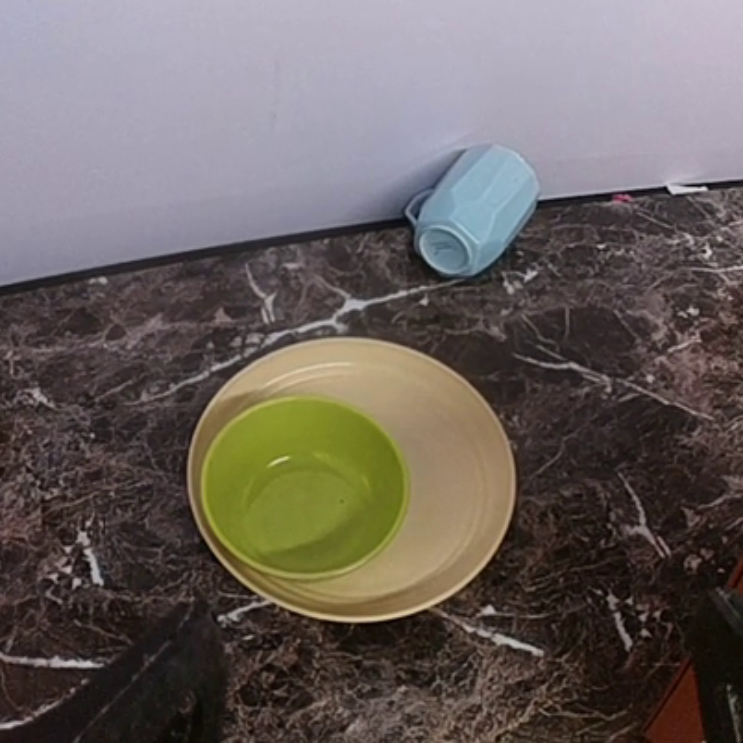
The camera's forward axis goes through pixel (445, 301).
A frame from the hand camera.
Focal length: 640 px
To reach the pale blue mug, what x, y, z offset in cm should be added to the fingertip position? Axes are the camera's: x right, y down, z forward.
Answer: (1.8, -12.2, 40.3)
